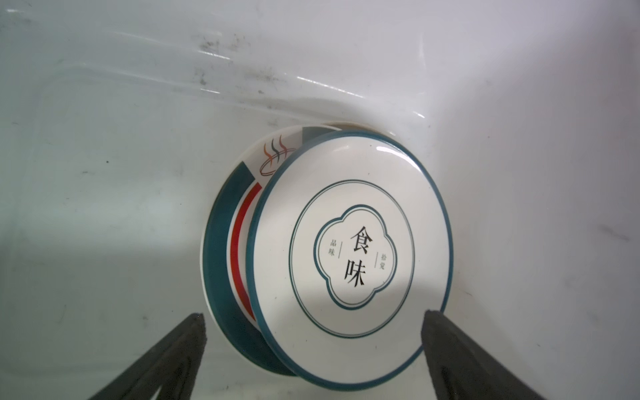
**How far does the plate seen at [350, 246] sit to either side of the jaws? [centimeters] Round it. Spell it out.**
Right: three centimetres

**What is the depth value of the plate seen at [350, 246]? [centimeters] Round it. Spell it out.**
Eighteen centimetres

